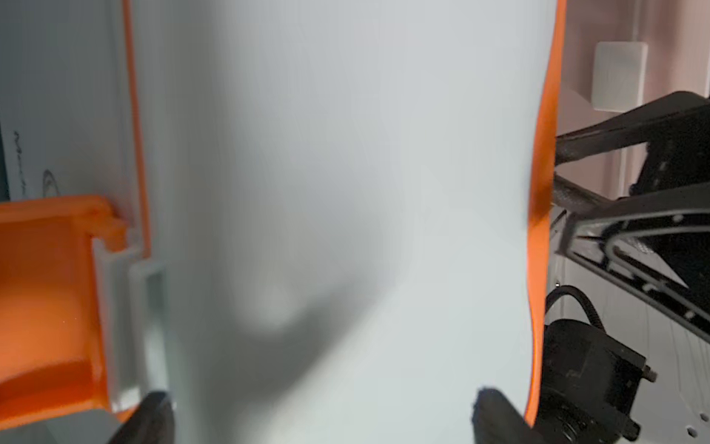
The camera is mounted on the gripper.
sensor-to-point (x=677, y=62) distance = 344 millimetres
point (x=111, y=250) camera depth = 90 millimetres
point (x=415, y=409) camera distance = 131 millimetres
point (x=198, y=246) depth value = 84 millimetres
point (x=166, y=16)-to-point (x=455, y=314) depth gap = 64 millimetres
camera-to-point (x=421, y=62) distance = 106 millimetres
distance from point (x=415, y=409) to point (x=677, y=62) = 330 millimetres
